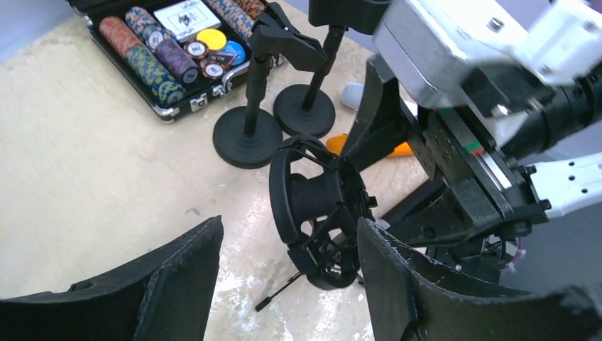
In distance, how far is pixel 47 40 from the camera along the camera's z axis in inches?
19.02

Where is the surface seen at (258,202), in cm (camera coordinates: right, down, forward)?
(-7.0, 4.4, 45.3)

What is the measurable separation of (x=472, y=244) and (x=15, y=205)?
64.9 cm

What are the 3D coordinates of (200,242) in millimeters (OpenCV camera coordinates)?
(-39, 26, 112)

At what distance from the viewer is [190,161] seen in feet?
1.492

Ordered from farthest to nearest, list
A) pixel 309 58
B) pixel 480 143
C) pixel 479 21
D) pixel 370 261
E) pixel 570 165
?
pixel 570 165 → pixel 309 58 → pixel 480 143 → pixel 370 261 → pixel 479 21

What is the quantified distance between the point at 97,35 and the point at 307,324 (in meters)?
0.531

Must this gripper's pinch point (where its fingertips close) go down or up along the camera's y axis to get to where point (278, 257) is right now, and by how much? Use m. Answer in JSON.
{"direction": "down", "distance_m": 0.094}

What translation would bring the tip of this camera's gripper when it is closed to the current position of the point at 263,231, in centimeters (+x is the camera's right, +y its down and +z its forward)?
(-5.2, 6.0, 28.8)

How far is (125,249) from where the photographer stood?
386mm

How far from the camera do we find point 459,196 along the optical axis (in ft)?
0.464

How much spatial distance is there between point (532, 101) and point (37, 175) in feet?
1.715

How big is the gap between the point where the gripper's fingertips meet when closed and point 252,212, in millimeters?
306

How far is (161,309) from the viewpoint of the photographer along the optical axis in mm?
82

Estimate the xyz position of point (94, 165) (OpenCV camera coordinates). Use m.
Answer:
(-0.293, -0.010, 0.419)

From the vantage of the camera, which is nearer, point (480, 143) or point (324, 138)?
point (480, 143)

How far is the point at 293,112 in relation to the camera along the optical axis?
0.515m

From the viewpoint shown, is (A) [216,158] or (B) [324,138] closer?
(A) [216,158]

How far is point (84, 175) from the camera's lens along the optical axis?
0.411 meters

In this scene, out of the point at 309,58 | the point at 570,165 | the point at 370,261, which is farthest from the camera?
the point at 570,165

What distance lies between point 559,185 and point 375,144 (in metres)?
0.297

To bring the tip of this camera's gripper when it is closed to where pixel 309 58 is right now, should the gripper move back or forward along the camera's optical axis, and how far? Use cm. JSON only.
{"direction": "forward", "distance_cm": 17.2}

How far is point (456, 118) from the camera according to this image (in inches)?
5.76

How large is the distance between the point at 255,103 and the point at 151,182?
7.37 inches

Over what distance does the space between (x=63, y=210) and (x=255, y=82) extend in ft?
0.973

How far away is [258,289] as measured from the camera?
1.324ft

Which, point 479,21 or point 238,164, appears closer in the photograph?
point 479,21
